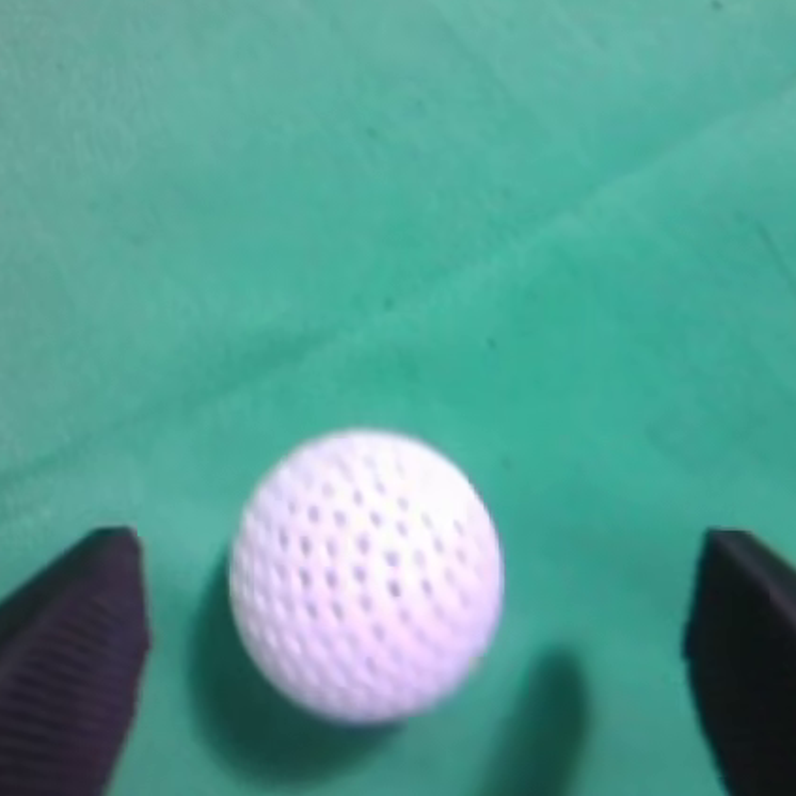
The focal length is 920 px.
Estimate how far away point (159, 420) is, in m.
0.156
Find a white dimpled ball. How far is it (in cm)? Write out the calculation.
Position in the image: (364, 569)
Opposite edges: (366, 431), (366, 723)
Size in the image = 723 - 431 = 292 px
True size ~ 4.0 cm
Depth = focal length * true size / size in the image = 920 * 4.0 / 292 = 12.6 cm
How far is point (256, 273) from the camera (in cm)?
15.6
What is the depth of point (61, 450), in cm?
15.6
